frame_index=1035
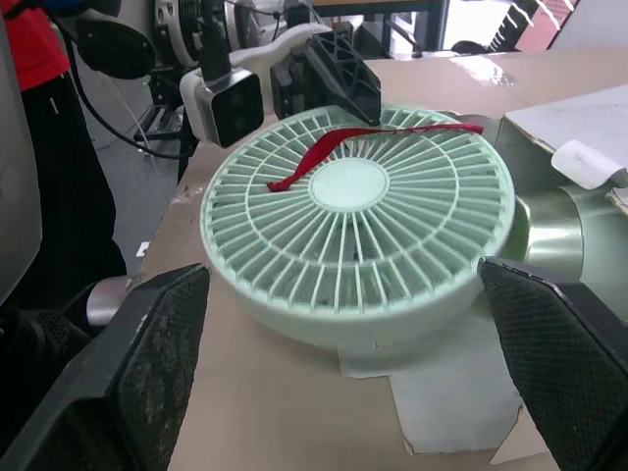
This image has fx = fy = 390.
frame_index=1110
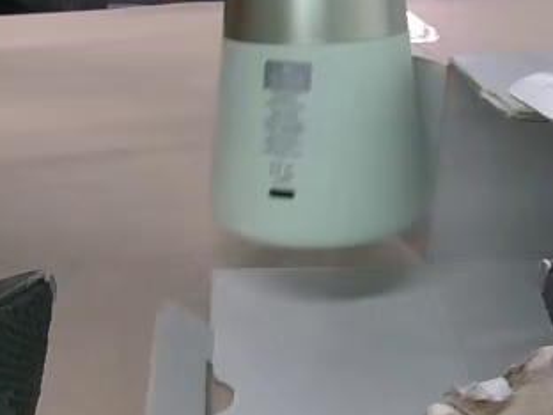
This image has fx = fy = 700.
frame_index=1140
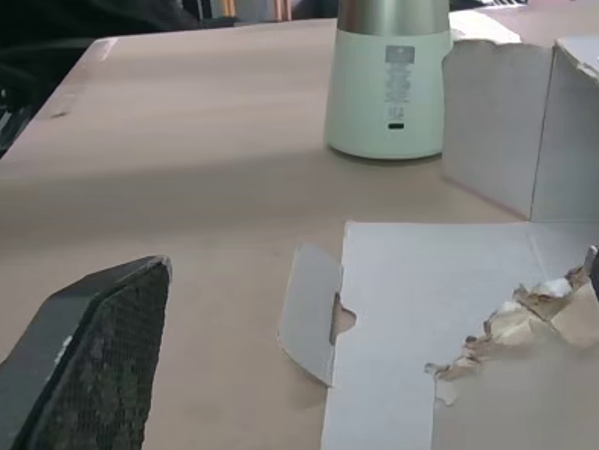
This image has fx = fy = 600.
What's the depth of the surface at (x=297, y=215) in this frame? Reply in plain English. It's 28.7 centimeters away.
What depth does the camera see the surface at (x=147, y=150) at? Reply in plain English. About 36.8 centimeters from the camera.
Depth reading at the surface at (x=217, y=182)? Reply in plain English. That's 32.4 centimeters.
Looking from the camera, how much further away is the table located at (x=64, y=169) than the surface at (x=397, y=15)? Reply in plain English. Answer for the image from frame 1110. Depth difference is 11.0 centimeters.
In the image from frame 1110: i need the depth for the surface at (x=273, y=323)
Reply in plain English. It's roughly 24.7 centimeters from the lens.
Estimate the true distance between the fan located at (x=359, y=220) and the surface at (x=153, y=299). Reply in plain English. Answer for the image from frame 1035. I get 10.8 centimeters.
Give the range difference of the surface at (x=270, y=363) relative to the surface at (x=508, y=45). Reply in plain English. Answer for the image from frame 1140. About -4.7 centimeters.
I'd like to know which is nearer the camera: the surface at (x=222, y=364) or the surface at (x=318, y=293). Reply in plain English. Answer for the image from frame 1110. Looks like the surface at (x=222, y=364).
